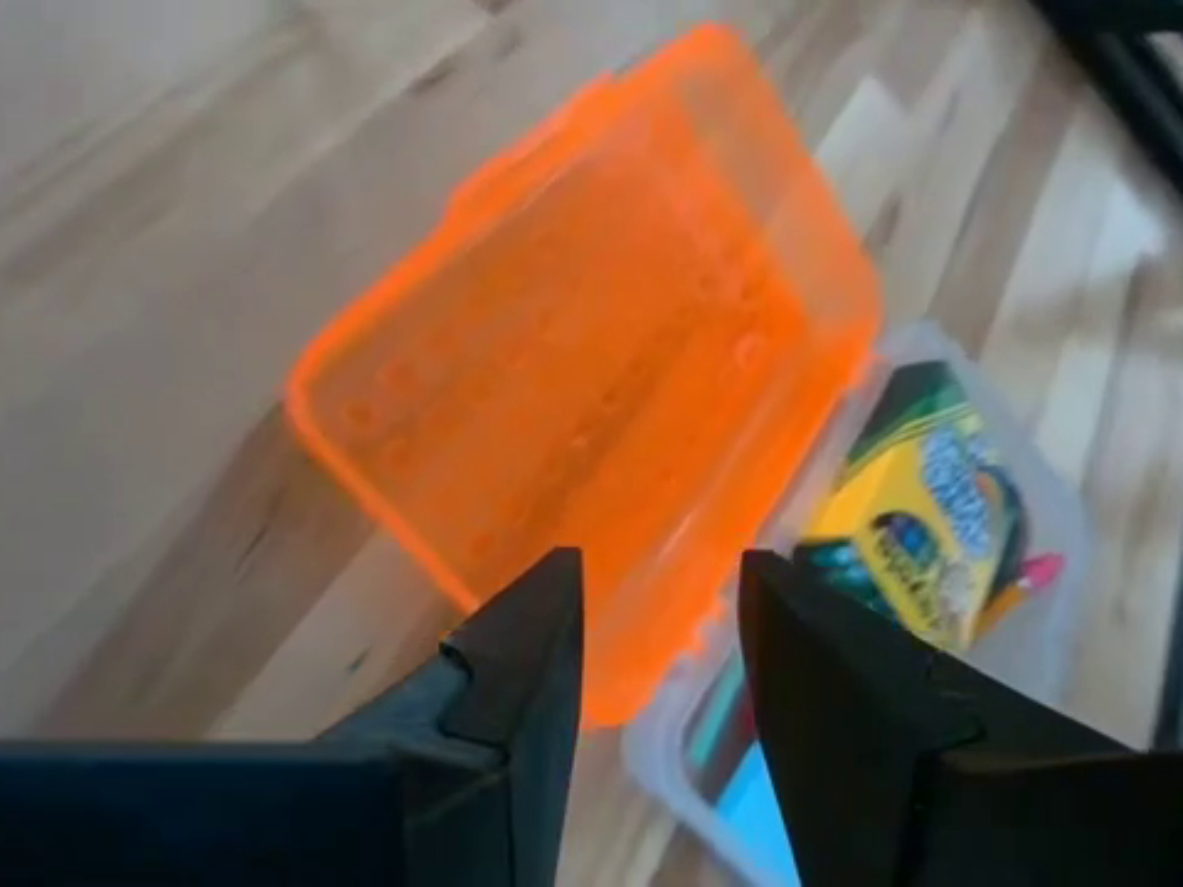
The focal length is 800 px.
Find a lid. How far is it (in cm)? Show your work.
Location: (597, 420)
Endpoints: (457, 188), (780, 495)
Apparent span = sqrt((780 - 457)^2 + (495 - 188)^2) = 446 px
Actual span ≈ 16.0 cm
Depth = focal length * actual span / apparent span = 800 * 16.0 / 446 = 28.7 cm
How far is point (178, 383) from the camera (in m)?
0.21
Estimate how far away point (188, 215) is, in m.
0.22
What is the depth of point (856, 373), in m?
0.34
